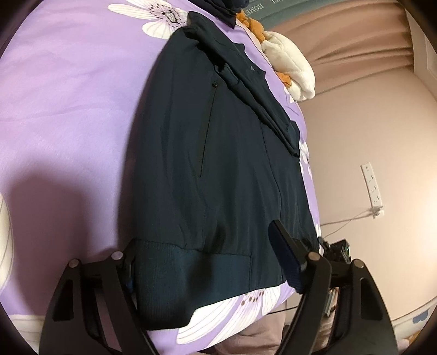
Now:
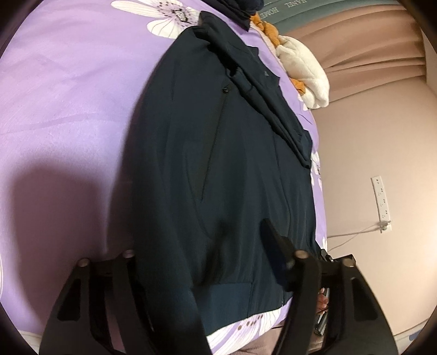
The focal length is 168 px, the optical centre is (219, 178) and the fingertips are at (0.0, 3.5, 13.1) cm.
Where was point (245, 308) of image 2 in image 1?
[246, 281]
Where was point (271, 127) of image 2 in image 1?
[258, 118]
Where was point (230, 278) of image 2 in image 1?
[230, 250]
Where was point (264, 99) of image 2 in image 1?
[251, 92]
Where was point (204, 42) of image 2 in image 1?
[193, 41]
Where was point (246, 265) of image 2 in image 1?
[243, 237]
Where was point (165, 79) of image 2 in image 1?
[163, 75]
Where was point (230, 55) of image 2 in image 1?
[218, 52]
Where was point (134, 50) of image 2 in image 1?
[133, 50]
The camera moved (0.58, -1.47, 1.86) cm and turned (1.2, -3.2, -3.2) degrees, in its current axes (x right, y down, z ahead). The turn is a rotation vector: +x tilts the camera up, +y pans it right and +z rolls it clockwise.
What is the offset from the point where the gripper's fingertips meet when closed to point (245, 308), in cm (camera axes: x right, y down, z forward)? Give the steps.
Same point in image 1: (246, 281)
Lens distortion: too large to triangulate
Depth ≈ 13.7 cm
Right of the camera ≈ 2.8 cm
Down from the camera ≈ 13.7 cm
Offset = (right, down, depth) − fingertips = (2.8, 13.7, 13.7) − (0.0, 3.5, 13.1) = (2.8, 10.2, 0.6) cm
Between the fingers? no
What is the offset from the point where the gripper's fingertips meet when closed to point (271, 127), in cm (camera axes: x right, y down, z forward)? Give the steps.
Same point in image 1: (258, 118)
Lens distortion: small
Without the rotation = (258, 118) rotated by (-1.2, 3.2, 3.2) degrees = (271, 124)
Shift in y = 124 − 127 = -3 px, too small to triangulate
Depth ≈ 32.8 cm
Right of the camera ≈ 10.8 cm
Down from the camera ≈ -10.6 cm
Offset = (right, down, depth) − fingertips = (10.8, -10.6, 32.8) − (0.0, 3.5, 13.1) = (10.8, -14.1, 19.7) cm
Between the fingers? no
